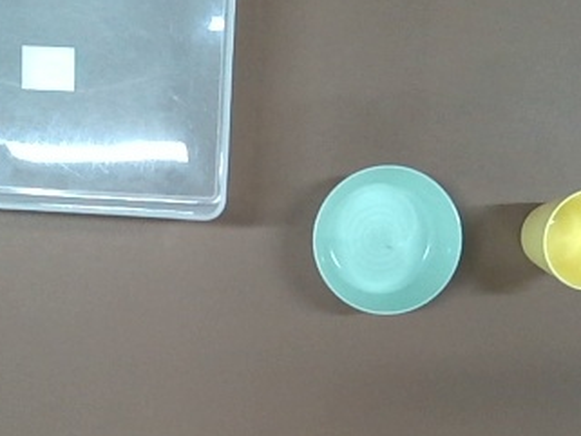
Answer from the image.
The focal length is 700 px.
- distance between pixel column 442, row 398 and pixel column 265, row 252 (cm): 20.5
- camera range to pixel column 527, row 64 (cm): 61.2
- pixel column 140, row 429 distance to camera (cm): 61.0
